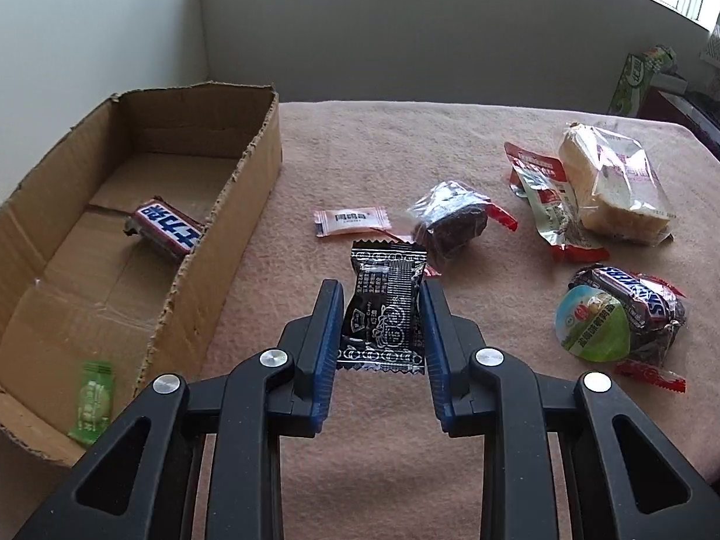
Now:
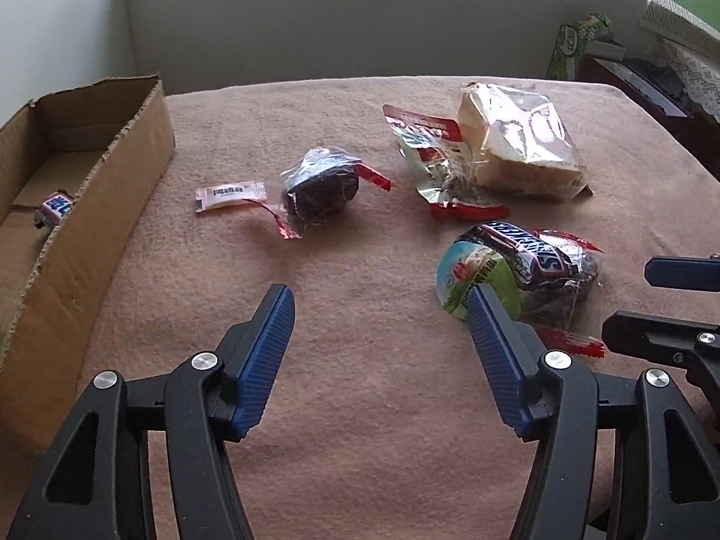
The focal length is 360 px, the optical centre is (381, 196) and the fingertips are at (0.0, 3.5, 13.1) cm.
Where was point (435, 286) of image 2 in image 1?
[555, 325]
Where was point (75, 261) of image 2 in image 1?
[202, 291]
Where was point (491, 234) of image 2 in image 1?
[605, 279]
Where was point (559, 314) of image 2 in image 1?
[655, 353]
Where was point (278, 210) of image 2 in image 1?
[406, 241]
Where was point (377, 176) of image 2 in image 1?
[505, 216]
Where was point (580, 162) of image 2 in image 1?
[670, 211]
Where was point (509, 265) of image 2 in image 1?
[624, 310]
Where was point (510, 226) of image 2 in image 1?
[618, 271]
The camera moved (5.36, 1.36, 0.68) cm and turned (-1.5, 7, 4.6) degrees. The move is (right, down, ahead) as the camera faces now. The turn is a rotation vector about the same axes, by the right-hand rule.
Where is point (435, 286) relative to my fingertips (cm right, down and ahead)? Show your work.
Same point in image 1: (555, 325)
Lens distortion: too large to triangulate
Estimated depth ≈ 18.8 cm
Right of the camera ≈ 2.9 cm
Down from the camera ≈ 4.9 cm
From the fingertips = (right, down, depth) − fingertips = (2.9, 4.9, 18.8) − (0.0, 3.5, 13.1) = (2.9, 1.4, 5.7) cm
Between the fingers? no
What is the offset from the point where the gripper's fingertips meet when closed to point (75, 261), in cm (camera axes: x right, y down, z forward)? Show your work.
Same point in image 1: (202, 291)
Lens distortion: too large to triangulate
Estimated depth ≈ 12.2 cm
Right of the camera ≈ -14.5 cm
Down from the camera ≈ 3.1 cm
From the fingertips = (right, down, depth) − fingertips = (-14.5, 3.1, 12.2) − (0.0, 3.5, 13.1) = (-14.5, -0.4, -0.9) cm
Between the fingers? no
